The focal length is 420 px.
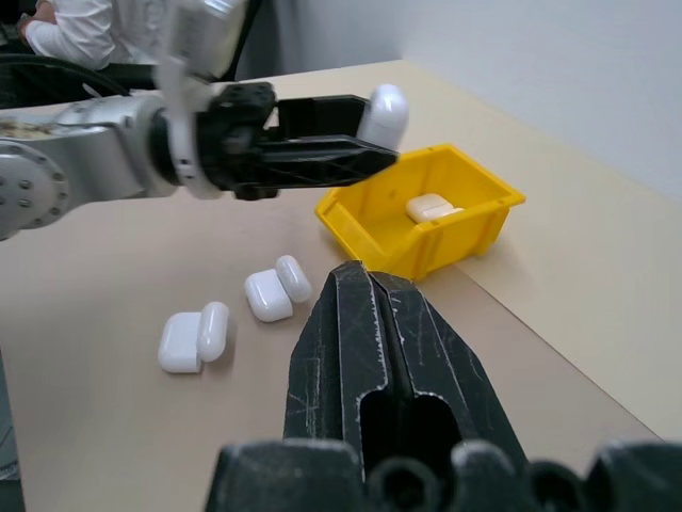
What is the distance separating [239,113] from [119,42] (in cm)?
110.1

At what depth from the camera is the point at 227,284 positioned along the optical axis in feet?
1.269

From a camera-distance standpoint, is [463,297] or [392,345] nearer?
[392,345]

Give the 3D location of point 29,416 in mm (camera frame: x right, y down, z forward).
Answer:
(-211, 111, 288)

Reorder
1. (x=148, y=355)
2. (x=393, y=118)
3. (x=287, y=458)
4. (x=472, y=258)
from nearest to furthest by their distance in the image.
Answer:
(x=287, y=458) < (x=393, y=118) < (x=148, y=355) < (x=472, y=258)

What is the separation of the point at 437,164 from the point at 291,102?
243 millimetres

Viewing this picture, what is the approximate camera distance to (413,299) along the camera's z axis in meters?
0.076

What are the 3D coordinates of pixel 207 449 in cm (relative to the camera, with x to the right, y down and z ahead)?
(-8.7, 13.3, 28.6)

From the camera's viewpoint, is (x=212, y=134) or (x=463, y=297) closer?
(x=212, y=134)

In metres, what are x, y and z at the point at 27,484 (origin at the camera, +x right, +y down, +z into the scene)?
(-0.190, 0.142, 0.259)

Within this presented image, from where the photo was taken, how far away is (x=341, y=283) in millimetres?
78

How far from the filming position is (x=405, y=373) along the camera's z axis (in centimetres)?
6.2

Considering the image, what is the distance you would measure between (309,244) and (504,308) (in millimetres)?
206

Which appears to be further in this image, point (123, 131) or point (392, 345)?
point (123, 131)

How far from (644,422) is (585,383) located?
0.049 m

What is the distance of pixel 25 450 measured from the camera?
0.272 meters

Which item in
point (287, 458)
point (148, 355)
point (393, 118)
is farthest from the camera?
point (148, 355)

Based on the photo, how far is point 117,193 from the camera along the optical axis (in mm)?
271

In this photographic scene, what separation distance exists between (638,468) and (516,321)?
387 mm

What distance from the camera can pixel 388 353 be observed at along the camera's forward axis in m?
0.064

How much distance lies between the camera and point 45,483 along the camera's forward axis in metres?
0.260

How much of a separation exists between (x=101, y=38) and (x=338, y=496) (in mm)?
1313

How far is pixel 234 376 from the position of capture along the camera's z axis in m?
0.324
